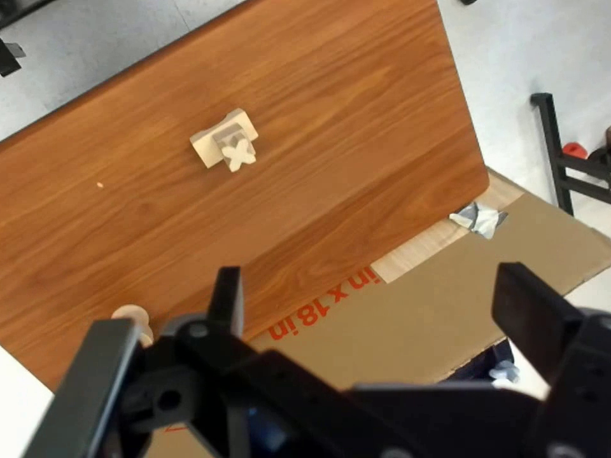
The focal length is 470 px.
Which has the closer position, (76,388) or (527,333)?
(76,388)

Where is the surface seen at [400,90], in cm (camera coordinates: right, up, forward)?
(10.7, 15.6, 53.0)

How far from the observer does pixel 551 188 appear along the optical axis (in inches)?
60.72

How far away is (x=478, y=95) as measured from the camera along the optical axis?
1.336 m

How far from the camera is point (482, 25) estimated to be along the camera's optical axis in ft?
4.147

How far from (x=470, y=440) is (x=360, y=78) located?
0.475 m

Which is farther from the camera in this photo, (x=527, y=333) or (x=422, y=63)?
(x=422, y=63)

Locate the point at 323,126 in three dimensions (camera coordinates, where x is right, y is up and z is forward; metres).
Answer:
(0.019, 0.114, 0.516)

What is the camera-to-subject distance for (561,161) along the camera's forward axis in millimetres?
1446

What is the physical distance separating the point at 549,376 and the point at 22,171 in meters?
0.462

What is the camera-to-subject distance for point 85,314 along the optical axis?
1.661ft

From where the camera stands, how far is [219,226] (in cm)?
51.8

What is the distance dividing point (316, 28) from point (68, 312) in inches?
15.73

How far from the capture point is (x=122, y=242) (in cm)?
49.0

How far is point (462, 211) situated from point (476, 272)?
8.9cm

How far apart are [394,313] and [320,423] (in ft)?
1.630

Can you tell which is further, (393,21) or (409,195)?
(409,195)

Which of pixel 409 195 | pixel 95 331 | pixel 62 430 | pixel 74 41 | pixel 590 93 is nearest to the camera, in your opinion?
pixel 62 430

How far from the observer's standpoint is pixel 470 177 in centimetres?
59.7

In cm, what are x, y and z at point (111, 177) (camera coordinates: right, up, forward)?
(-19.4, 5.2, 46.3)

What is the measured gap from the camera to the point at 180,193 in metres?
0.491

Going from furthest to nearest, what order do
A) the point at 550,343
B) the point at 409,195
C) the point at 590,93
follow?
the point at 590,93 → the point at 409,195 → the point at 550,343

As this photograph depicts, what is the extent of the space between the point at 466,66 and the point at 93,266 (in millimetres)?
1152
